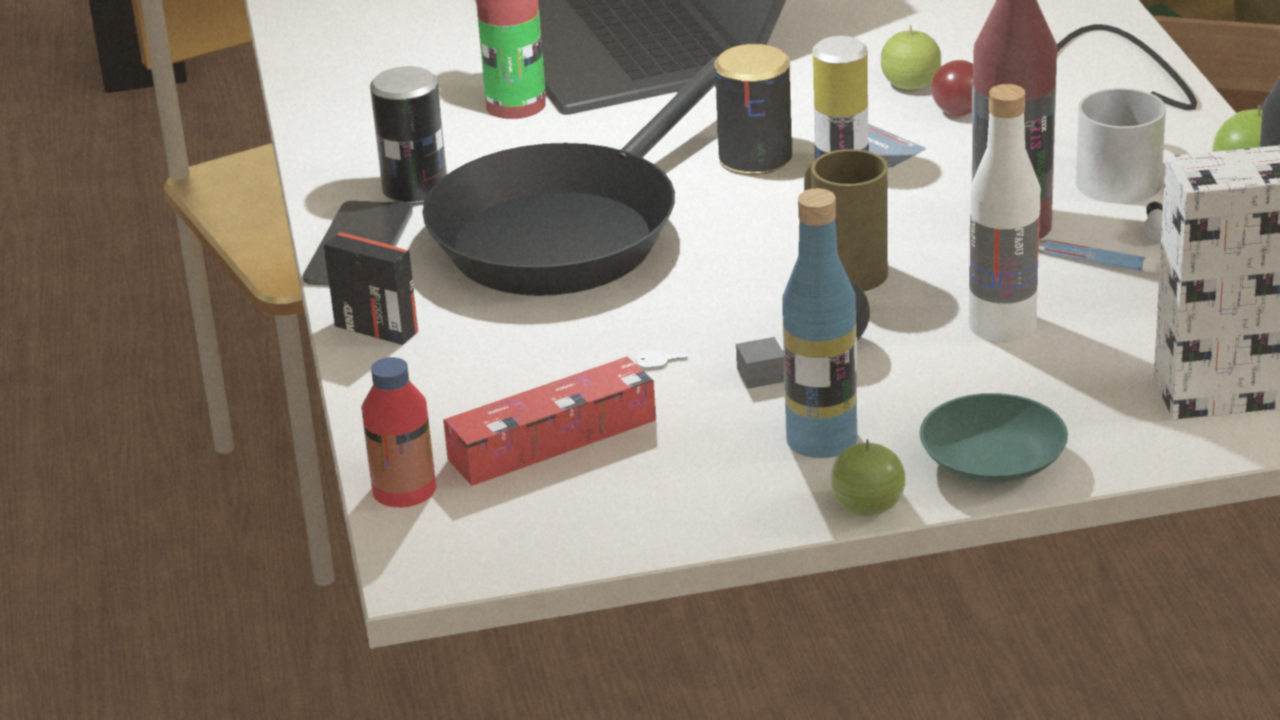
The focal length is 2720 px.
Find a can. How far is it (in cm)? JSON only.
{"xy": [408, 132], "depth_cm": 262.5}
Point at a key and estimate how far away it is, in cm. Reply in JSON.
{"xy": [657, 359], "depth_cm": 240.2}
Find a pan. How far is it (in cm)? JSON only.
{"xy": [559, 208], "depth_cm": 264.1}
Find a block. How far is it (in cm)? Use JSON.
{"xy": [760, 362], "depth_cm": 234.9}
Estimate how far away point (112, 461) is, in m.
4.014
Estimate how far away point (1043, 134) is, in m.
2.490
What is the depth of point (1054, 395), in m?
2.326
